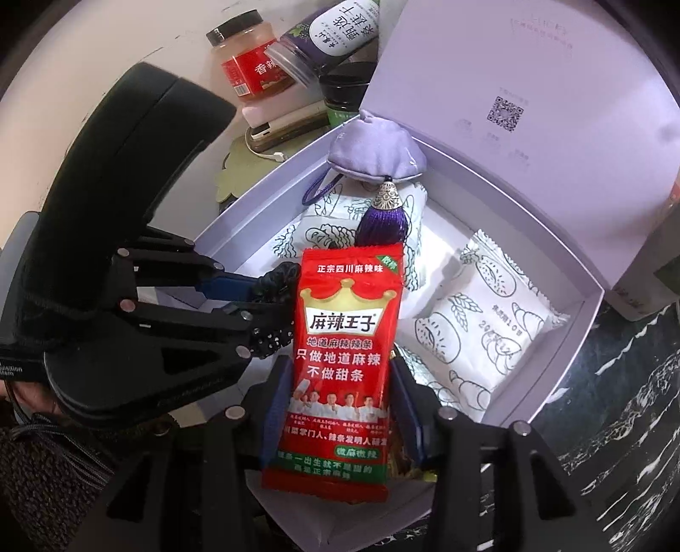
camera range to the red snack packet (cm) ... 11.8
